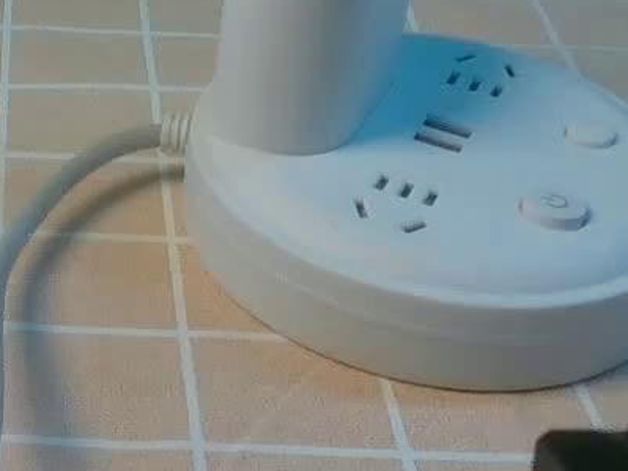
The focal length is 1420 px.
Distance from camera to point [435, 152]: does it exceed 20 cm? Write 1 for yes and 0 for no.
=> 1
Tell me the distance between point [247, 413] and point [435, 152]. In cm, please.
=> 8.9 cm.
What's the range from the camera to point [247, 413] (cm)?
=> 32.9 cm.
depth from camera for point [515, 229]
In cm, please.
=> 35.1 cm.
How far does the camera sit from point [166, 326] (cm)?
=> 34.8 cm.
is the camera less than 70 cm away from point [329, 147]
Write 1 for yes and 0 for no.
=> 1
